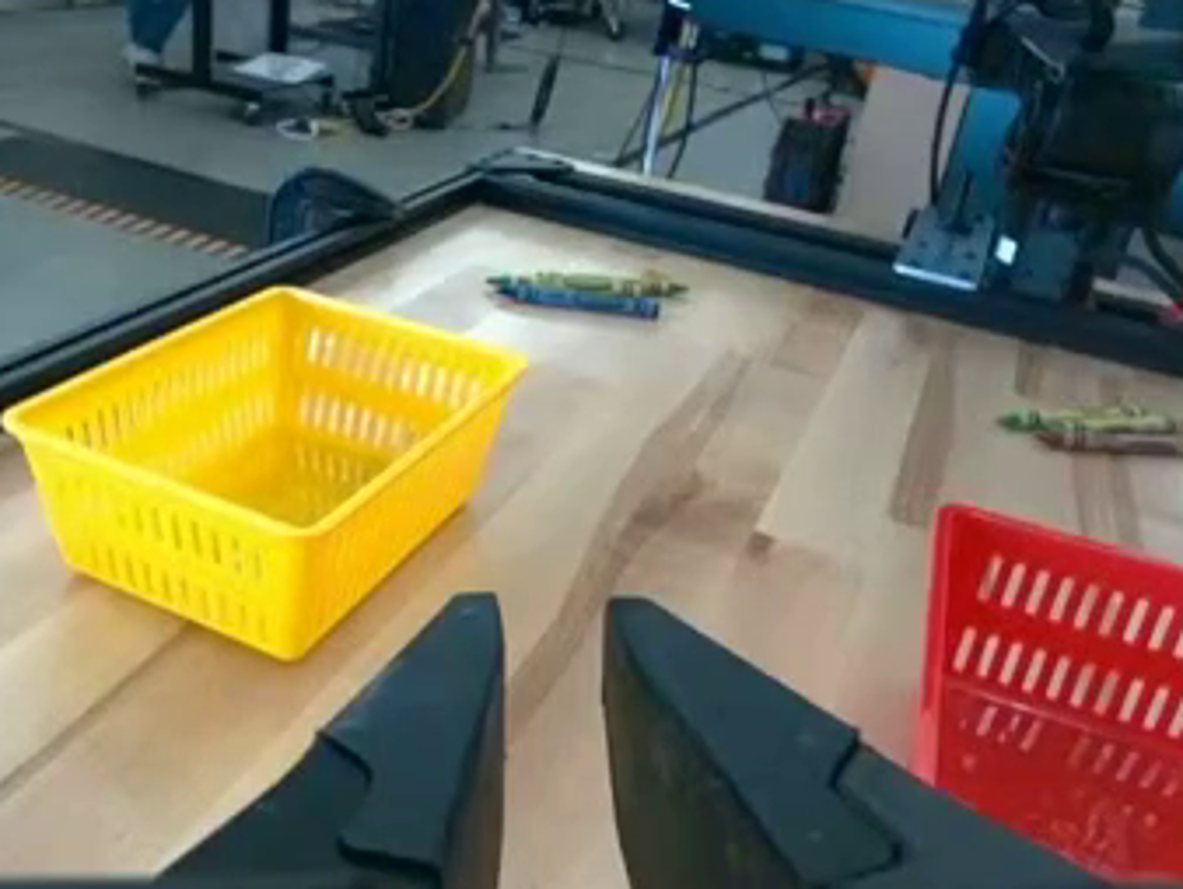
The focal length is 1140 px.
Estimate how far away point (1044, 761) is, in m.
0.33
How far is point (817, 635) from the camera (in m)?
0.38
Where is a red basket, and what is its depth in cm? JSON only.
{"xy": [1163, 729], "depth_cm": 34.1}
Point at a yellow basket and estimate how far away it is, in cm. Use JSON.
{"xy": [253, 456], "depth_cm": 43.9}
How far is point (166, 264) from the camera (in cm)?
295.8
